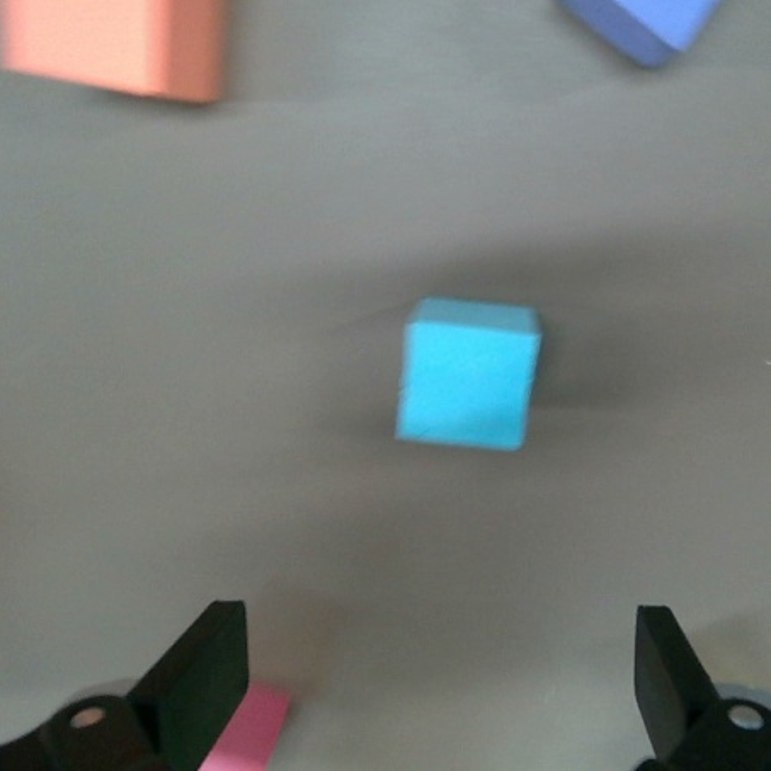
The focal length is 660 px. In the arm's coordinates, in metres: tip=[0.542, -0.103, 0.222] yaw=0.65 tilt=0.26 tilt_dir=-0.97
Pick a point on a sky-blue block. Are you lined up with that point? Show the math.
Sky-blue block: at (470, 353)
Going straight down, the gripper lands at: (467, 382)
Offset right in the image ≈ 0.002 m
Offset up in the image ≈ 0.015 m
Image right, in the arm's axes = (cos(yaw), sin(yaw)) = (cos(0.65), sin(0.65)) = (0.796, 0.605)
Image up, in the arm's axes = (-sin(yaw), cos(yaw)) = (-0.605, 0.796)
Move = offset right × image right + offset up × image up = 0.002 × (0.796, 0.605) + 0.015 × (-0.605, 0.796) = (-0.007, 0.013) m
New position = tip + move = (0.542, -0.103) + (-0.007, 0.013) = (0.535, -0.090) m
Distance to move = √((-0.007)² + 0.013²) = 0.015 m
Lined up (within 0.02 m)? 0.015 < 0.02, so yes
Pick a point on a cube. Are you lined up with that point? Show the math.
Cube: at (247, 741)
Going straight down, the gripper lands at: (467, 382)
Offset right in the image ≈ -0.146 m
Offset up in the image ≈ -0.248 m
Image right, in the arm's axes = (cos(yaw), sin(yaw)) = (cos(0.65), sin(0.65)) = (0.796, 0.605)
Image up, in the arm's axes = (-sin(yaw), cos(yaw)) = (-0.605, 0.796)
Move = offset right × image right + offset up × image up = -0.146 × (0.796, 0.605) + (-0.248) × (-0.605, 0.796) = (0.034, -0.286) m
New position = tip + move = (0.542, -0.103) + (0.034, -0.286) = (0.576, -0.389) m
Distance to move = √(0.034² + (-0.286)²) = 0.288 m
Lined up (within 0.02 m)? 0.288 ≥ 0.02, so no
